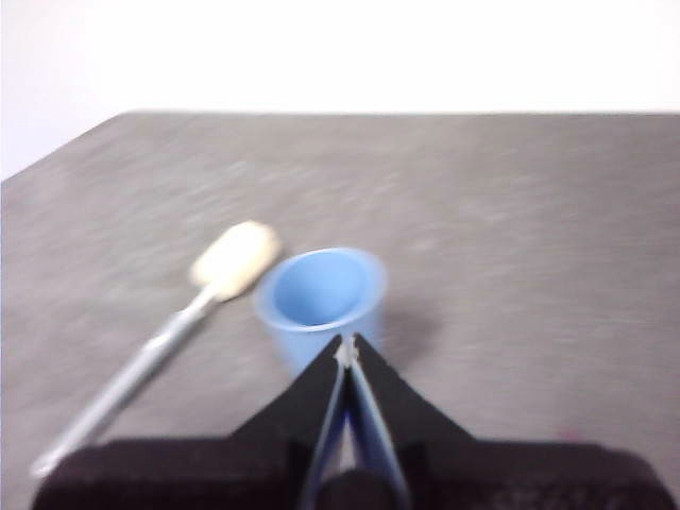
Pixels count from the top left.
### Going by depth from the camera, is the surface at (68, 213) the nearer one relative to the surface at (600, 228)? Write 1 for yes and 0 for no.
0

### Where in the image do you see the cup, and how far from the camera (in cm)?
(320, 299), 36.3 centimetres

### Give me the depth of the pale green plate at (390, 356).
This photo doesn't show any pale green plate.

